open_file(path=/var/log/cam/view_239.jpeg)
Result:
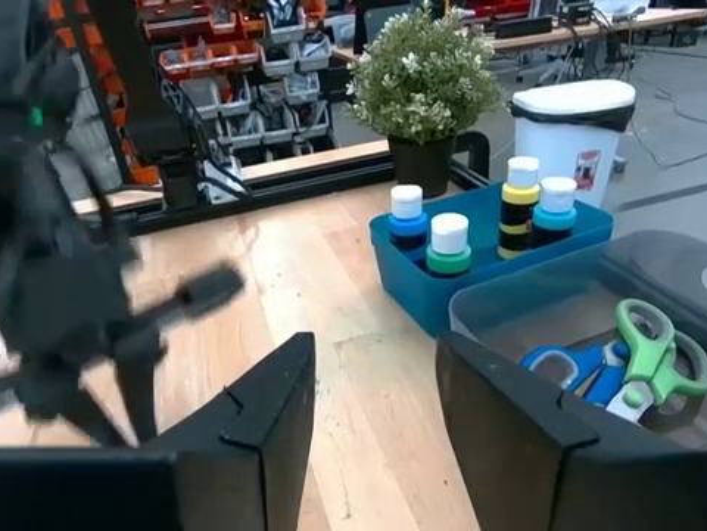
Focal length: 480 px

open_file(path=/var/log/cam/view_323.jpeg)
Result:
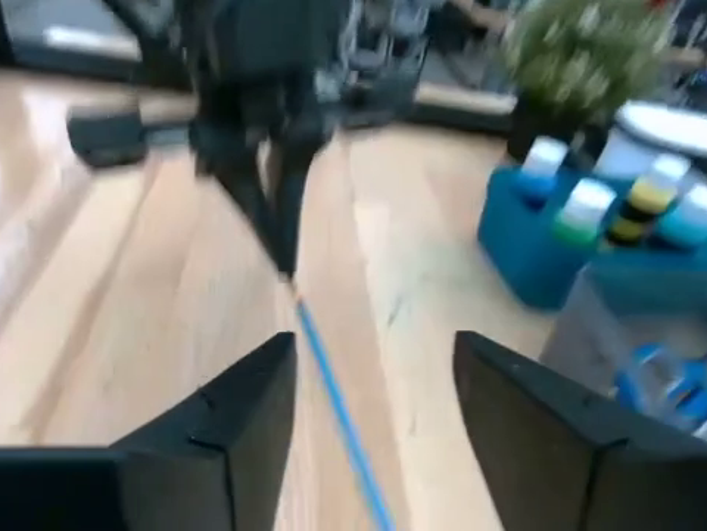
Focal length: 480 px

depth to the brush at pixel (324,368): 0.30 m
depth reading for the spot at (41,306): 0.30 m
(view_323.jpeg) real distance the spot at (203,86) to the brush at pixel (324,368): 0.18 m
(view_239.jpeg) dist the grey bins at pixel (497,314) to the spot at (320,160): 0.48 m
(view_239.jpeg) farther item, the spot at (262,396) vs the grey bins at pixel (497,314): the grey bins at pixel (497,314)
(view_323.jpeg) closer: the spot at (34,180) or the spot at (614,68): the spot at (34,180)
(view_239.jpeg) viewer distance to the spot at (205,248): 0.57 m
